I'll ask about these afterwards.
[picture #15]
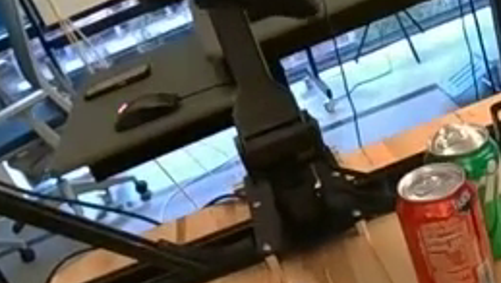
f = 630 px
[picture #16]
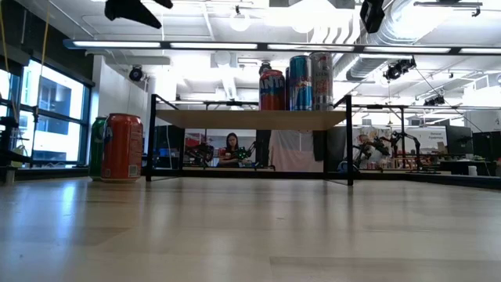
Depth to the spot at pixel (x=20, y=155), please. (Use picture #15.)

The spot at pixel (x=20, y=155) lies at roughly 2.9 m from the camera.

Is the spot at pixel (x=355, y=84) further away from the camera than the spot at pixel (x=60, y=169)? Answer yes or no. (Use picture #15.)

yes

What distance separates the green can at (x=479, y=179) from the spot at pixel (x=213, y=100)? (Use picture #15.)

The distance from the green can at (x=479, y=179) to the spot at pixel (x=213, y=100) is 0.6 m.

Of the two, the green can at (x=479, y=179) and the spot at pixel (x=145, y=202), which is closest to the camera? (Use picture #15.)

Of the spot at pixel (x=145, y=202) and the green can at (x=479, y=179), the one nearer the lens is the green can at (x=479, y=179).

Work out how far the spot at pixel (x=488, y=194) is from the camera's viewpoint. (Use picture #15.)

From the lens, the spot at pixel (x=488, y=194) is about 0.5 m away.

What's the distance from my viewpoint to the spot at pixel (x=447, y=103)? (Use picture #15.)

Seen from the camera, the spot at pixel (x=447, y=103) lies at a depth of 2.8 m.

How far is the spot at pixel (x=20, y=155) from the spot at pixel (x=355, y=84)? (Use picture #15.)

The distance from the spot at pixel (x=20, y=155) to the spot at pixel (x=355, y=84) is 1.7 m.

